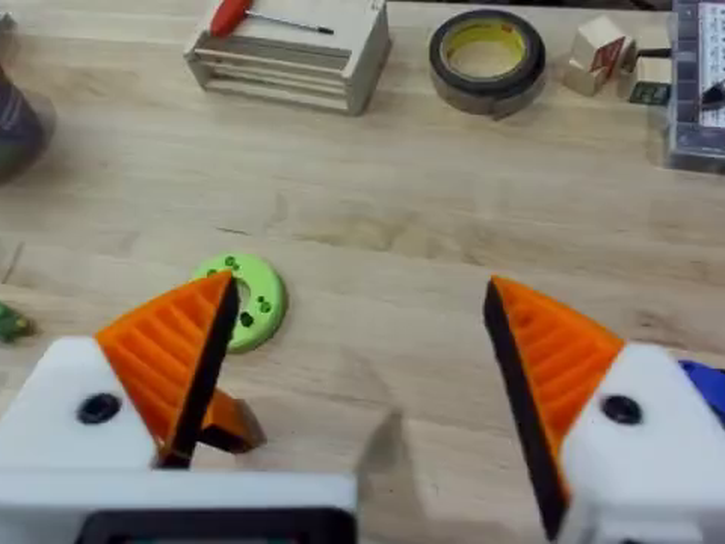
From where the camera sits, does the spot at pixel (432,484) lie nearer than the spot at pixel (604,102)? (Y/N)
Y
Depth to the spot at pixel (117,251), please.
0.522 m
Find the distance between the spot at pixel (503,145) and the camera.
0.522 m
